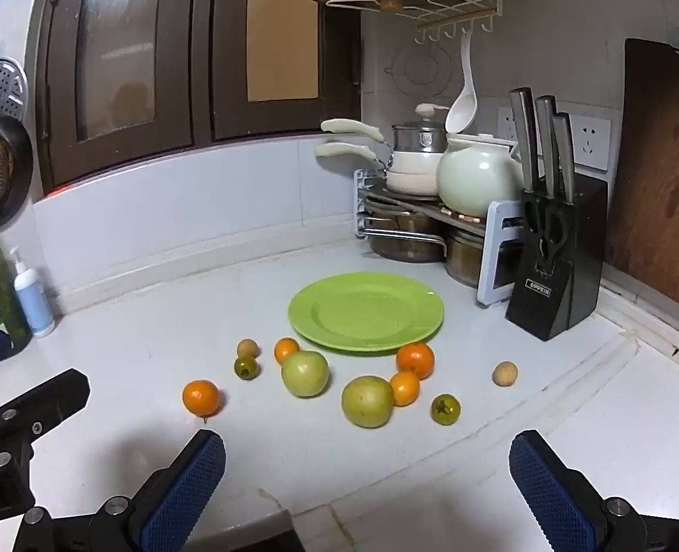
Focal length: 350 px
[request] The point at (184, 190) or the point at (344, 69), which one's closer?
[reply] the point at (184, 190)
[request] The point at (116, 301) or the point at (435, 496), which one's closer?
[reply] the point at (435, 496)
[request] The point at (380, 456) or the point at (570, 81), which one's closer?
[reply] the point at (380, 456)
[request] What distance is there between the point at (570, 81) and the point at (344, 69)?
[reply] 507mm
